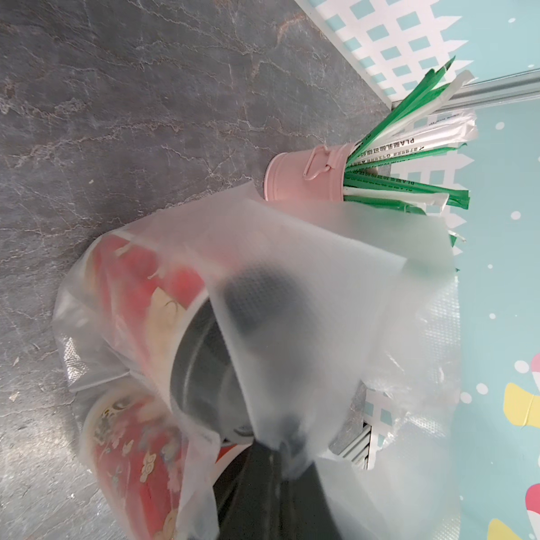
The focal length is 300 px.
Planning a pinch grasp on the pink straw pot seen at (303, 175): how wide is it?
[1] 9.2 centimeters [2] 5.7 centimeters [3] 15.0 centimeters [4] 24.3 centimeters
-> 2
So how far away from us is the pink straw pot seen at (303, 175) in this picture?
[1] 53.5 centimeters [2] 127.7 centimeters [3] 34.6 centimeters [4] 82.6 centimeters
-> 3
